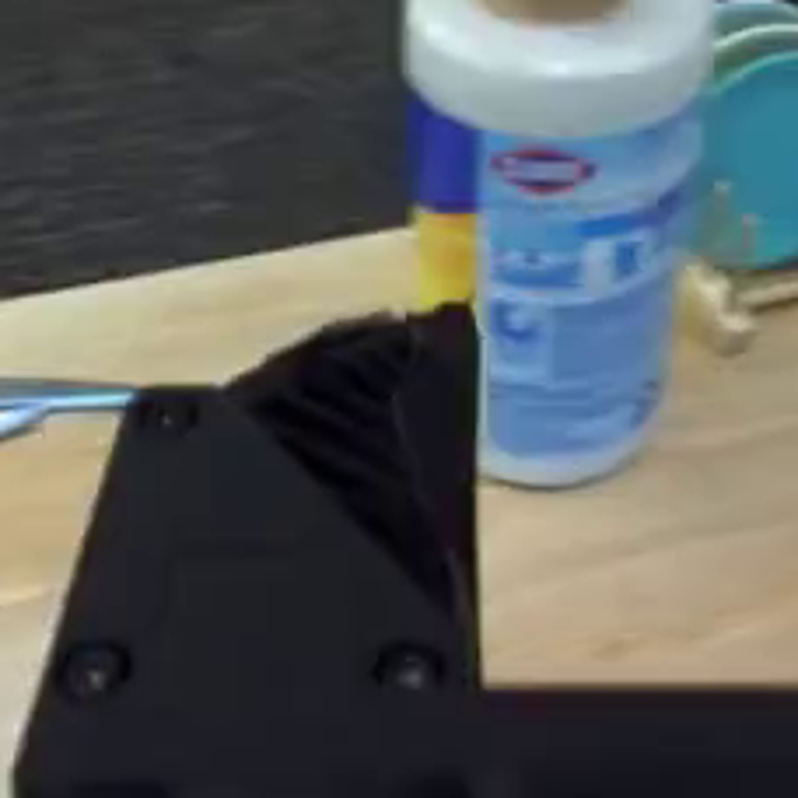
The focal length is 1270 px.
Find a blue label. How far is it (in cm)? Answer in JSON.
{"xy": [579, 197], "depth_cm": 43.4}
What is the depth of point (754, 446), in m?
0.560
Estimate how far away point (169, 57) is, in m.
2.347
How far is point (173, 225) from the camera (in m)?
1.998
